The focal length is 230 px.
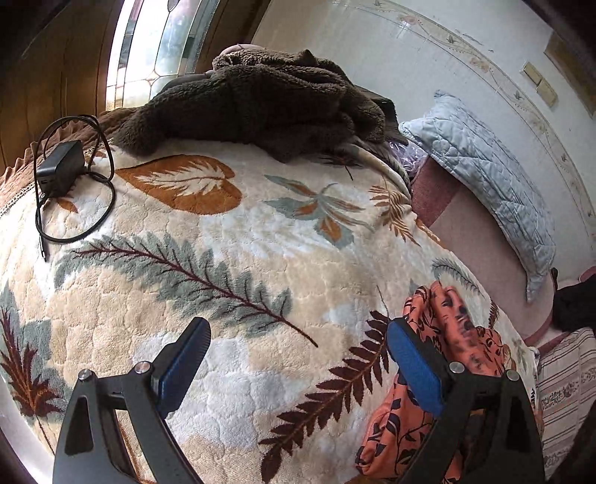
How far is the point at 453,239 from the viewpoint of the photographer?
0.505m

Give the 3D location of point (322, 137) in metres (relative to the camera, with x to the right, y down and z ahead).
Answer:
(0.048, -0.222, 0.387)

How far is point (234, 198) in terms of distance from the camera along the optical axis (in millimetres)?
256

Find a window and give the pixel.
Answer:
[149,48]

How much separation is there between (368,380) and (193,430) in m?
0.163

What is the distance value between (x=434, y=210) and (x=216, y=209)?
1.710 feet

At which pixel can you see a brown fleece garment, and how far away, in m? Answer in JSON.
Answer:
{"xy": [261, 101], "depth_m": 0.283}

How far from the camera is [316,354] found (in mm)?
182

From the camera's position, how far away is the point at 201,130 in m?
0.278

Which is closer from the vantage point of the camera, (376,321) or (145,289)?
(145,289)

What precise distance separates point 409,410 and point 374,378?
52mm

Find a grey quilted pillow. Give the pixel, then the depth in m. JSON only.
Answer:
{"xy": [484, 175], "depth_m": 0.357}

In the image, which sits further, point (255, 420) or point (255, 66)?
point (255, 66)

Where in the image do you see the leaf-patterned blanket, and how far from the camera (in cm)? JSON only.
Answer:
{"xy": [261, 261], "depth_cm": 22.0}

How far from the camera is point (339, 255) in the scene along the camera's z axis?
0.240 meters

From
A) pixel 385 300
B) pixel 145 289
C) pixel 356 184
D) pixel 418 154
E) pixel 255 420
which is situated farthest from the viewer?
pixel 418 154

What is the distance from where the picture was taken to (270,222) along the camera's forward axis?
0.839 ft

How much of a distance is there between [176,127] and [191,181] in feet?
0.329

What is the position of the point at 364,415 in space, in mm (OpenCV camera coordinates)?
(63, 149, 169)

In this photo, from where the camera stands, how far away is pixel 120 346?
120 mm

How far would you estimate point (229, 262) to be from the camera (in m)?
0.205
